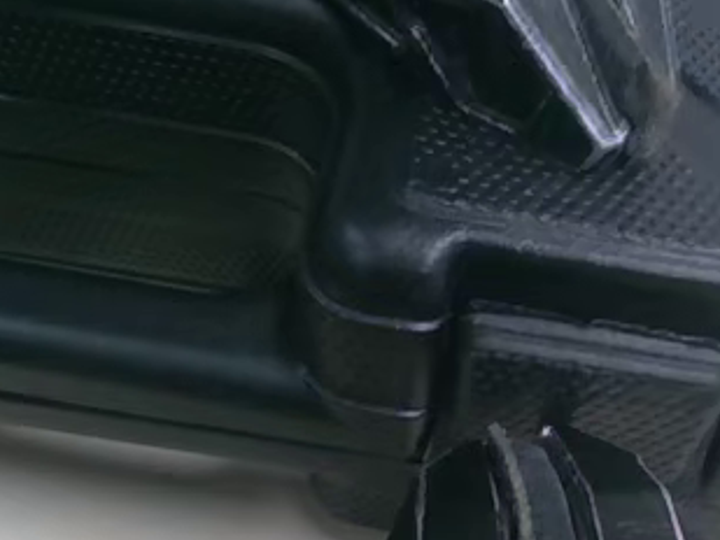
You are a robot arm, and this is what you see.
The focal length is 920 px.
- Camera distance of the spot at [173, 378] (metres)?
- about 0.098 m
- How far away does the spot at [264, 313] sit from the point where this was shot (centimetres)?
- about 9.9 cm
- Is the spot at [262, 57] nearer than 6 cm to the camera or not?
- no
